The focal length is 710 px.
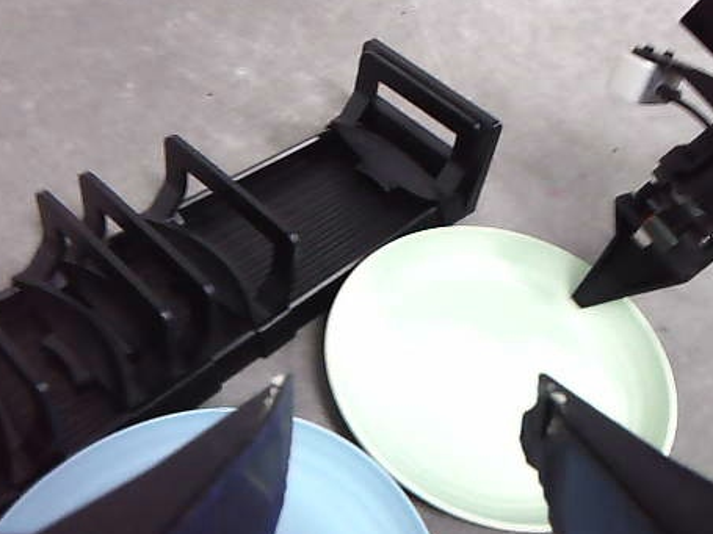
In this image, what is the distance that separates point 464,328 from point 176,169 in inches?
7.66

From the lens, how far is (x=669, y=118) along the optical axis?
61.4 cm

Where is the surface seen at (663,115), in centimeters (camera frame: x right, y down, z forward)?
(27.4, -13.6, 61.7)

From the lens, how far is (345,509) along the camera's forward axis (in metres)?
0.347

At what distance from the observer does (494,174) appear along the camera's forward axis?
53.5cm

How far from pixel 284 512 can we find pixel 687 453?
0.227 m

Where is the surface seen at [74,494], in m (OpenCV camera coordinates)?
(-0.125, 0.101, 0.331)

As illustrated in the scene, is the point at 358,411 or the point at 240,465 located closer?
the point at 240,465

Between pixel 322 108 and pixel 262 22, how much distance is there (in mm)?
123

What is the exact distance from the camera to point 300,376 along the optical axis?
407mm

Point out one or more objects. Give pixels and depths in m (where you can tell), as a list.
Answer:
- green plate (495,348): 0.427 m
- rack (215,238)

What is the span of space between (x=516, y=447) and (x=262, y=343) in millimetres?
151

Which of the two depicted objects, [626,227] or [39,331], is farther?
[626,227]

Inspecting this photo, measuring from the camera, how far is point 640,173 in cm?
55.8

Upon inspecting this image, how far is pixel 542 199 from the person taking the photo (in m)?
0.524

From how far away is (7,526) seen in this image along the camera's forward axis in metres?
0.312

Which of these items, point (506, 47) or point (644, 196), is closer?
point (644, 196)

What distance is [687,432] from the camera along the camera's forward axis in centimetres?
40.3
